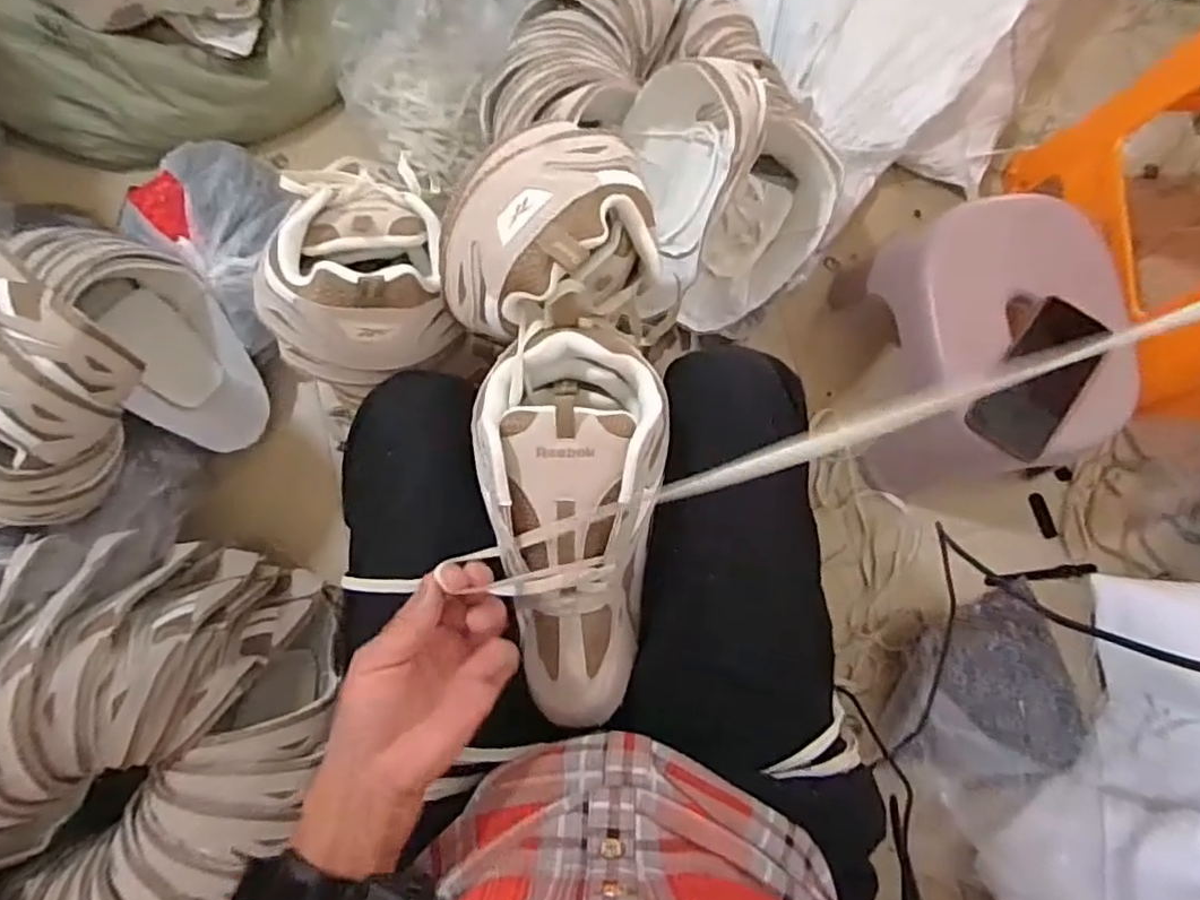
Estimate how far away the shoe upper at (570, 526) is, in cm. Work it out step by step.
Endpoints: (570, 328), (570, 727)
Actual span ≈ 25.9 cm
Span in the image = 727 - 328 = 399 px
Focal length ≈ 700 px
Distance = focal length × actual span / span in the image = 700 × 25.9 / 399 = 45.4 cm
